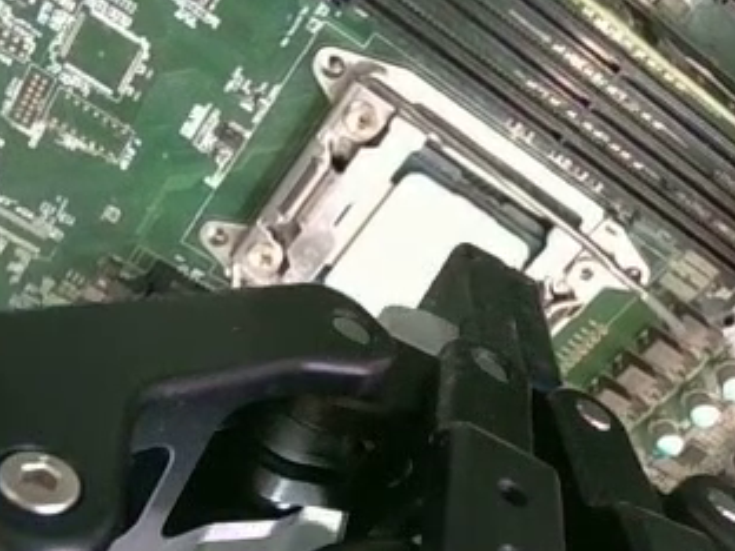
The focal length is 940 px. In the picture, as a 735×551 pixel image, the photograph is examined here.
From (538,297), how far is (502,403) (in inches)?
1.71

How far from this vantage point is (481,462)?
94 millimetres

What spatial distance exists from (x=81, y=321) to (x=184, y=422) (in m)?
0.014

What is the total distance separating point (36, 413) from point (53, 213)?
18.6 cm

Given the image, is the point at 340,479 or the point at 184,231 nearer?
the point at 340,479

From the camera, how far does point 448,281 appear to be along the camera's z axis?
0.502 ft

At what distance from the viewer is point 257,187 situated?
0.244m

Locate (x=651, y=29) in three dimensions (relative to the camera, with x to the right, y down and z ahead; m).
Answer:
(0.064, -0.056, 0.212)

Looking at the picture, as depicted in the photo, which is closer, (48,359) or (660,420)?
(48,359)

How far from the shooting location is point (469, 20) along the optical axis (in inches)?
8.39

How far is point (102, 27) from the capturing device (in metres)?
0.226

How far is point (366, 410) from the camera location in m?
0.109

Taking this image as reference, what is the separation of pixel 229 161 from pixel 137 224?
0.106ft

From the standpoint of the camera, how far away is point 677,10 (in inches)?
8.34

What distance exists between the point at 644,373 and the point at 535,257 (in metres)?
0.050

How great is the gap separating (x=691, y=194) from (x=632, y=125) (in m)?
0.024

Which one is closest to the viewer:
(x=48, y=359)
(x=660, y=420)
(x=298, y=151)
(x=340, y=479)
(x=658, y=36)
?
(x=48, y=359)

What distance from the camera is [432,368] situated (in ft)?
0.402

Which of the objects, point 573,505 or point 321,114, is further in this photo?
point 321,114

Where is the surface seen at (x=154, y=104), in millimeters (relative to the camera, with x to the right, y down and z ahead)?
(-52, -41, 235)

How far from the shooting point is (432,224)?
0.235 meters

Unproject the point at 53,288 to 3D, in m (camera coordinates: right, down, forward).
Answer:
(-0.088, 0.004, 0.266)

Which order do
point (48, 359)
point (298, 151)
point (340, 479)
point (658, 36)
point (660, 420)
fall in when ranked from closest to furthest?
point (48, 359) < point (340, 479) < point (658, 36) < point (298, 151) < point (660, 420)
